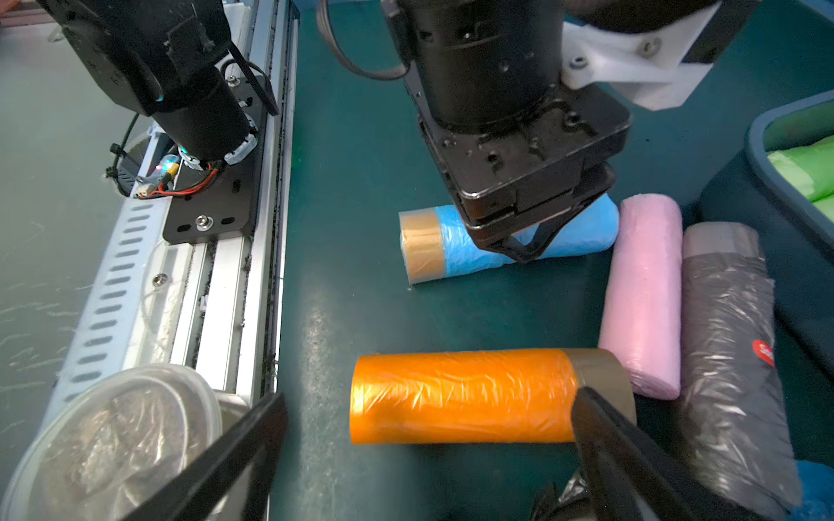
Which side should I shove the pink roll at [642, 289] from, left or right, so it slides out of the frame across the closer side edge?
left
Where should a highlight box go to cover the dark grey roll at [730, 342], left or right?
right
